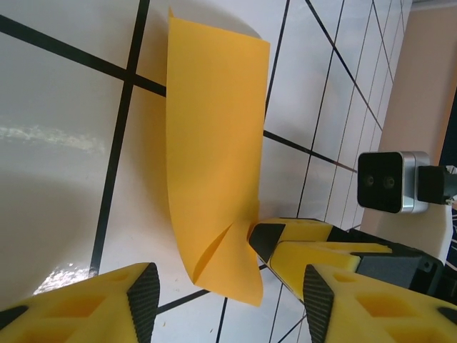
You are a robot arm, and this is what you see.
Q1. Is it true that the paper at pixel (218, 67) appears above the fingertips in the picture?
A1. Yes.

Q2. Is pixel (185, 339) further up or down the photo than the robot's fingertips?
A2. Pixel (185, 339) is further down in the photo.

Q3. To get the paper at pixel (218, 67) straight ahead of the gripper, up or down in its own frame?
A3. To aim directly at the paper at pixel (218, 67), the end effector must shift, in its own frame, up.

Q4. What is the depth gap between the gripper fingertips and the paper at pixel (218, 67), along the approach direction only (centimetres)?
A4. The fingertips would come level with the paper at pixel (218, 67) after a forward move of 6.6 centimetres.

